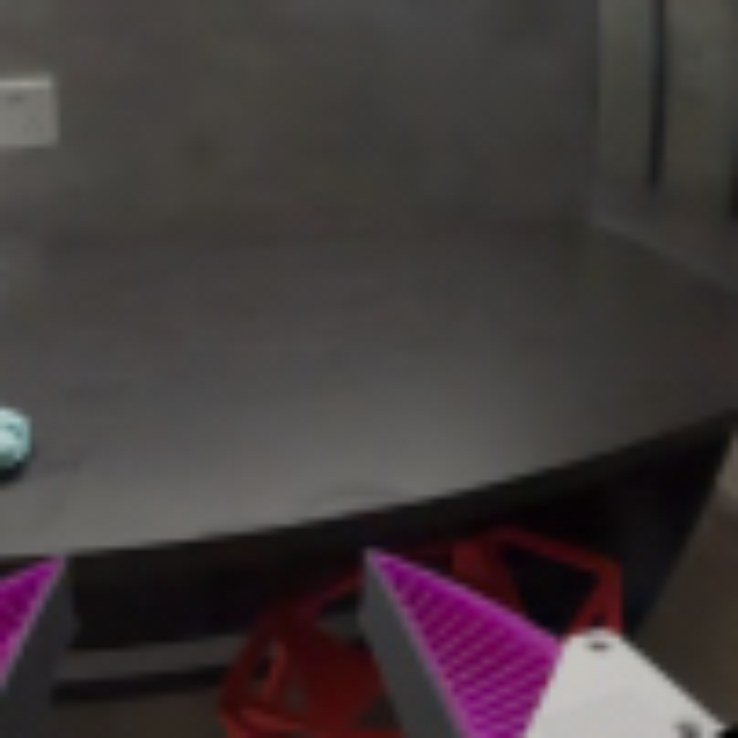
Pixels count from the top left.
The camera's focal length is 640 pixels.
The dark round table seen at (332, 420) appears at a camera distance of 46.8 cm.
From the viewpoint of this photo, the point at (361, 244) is 86.9 cm away.
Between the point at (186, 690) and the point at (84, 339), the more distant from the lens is the point at (186, 690).
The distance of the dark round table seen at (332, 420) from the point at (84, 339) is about 25.7 cm.
